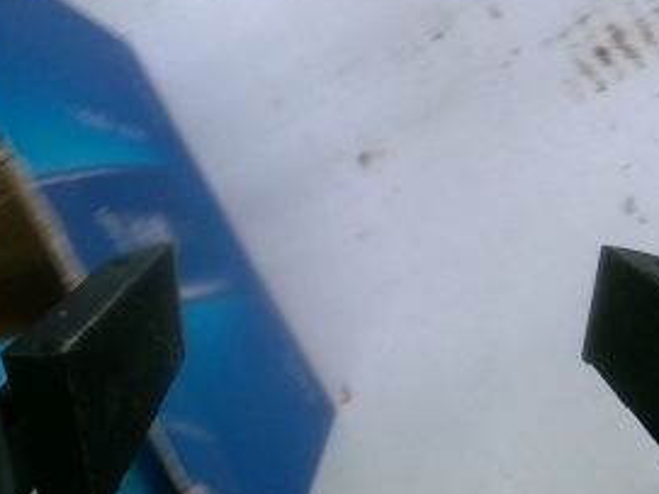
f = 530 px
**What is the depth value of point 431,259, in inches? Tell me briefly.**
The camera is separated from point 431,259 by 11.5 inches.

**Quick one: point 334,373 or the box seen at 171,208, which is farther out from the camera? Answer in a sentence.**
In terms of distance to the camera, between the box seen at 171,208 and point 334,373 the larger belongs to point 334,373.

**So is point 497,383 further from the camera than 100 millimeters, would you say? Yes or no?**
Yes.

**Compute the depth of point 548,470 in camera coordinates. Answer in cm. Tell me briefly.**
Point 548,470 has a depth from the camera of 29.5 centimeters.

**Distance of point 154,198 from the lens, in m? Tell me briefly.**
Looking through the camera, point 154,198 is about 0.223 meters away.

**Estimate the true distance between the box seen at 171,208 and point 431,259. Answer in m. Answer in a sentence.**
Measured in 3D, the distance from the box seen at 171,208 to point 431,259 is 0.141 meters.

